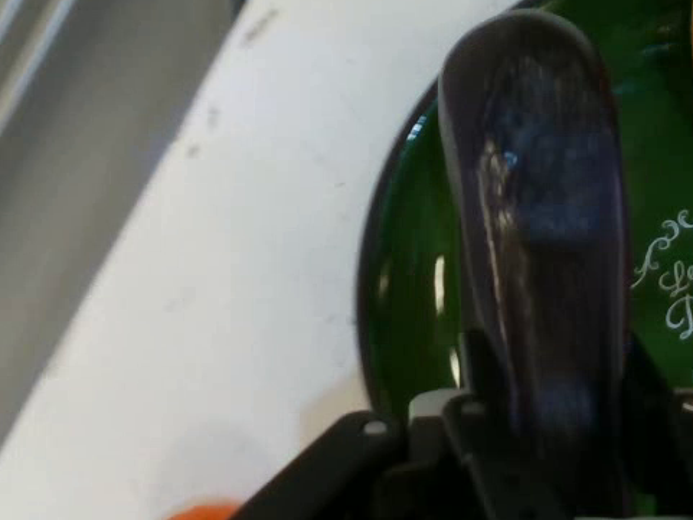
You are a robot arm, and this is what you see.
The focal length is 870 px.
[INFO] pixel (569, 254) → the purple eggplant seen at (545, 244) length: 0.5 cm
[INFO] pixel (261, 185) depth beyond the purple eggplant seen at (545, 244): 17.8 cm
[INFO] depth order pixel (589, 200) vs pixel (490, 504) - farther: pixel (589, 200)
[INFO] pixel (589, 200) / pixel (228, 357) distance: 20.1 cm
